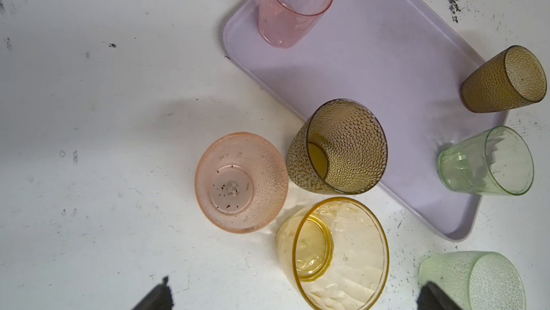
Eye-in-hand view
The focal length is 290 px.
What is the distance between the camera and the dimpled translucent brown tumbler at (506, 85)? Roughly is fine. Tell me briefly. Looks like 36 cm.
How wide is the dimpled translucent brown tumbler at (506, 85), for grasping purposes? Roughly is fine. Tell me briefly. Approximately 7 cm.
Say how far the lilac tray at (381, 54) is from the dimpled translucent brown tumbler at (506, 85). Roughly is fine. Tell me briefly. 16 cm or so.
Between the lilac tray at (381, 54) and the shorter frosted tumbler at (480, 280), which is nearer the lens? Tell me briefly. That's the shorter frosted tumbler.
